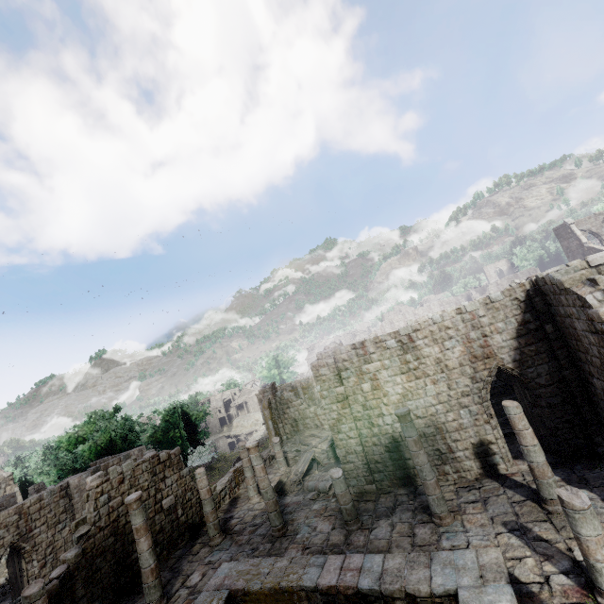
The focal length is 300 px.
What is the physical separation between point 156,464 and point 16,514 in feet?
39.5

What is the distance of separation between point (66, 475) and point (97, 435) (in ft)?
33.6

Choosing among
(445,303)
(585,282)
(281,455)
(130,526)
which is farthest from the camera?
(445,303)

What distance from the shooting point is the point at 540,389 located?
475 inches

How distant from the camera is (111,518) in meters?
13.1

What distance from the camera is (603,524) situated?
840 cm

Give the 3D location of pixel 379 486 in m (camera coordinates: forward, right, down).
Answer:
(14.41, 3.72, 8.81)

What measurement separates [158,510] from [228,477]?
18.2 ft

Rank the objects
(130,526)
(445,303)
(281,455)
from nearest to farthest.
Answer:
(130,526) < (281,455) < (445,303)

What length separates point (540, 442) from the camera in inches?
506

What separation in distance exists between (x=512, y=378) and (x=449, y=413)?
131 inches

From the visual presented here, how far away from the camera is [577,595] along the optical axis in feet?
22.3

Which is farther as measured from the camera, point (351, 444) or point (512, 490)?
point (351, 444)

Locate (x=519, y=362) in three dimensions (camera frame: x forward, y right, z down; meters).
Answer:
(12.39, 8.93, 2.50)

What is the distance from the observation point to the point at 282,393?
89.9 ft

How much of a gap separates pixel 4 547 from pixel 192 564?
1443 cm

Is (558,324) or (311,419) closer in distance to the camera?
(558,324)

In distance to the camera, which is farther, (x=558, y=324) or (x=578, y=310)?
(x=558, y=324)

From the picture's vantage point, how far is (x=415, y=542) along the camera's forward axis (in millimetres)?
10125

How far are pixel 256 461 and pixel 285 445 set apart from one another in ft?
38.9

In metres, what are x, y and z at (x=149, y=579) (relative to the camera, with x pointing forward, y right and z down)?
(11.15, -5.63, 10.26)

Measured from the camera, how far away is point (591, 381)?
1044cm

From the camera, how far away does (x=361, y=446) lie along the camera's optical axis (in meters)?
14.4
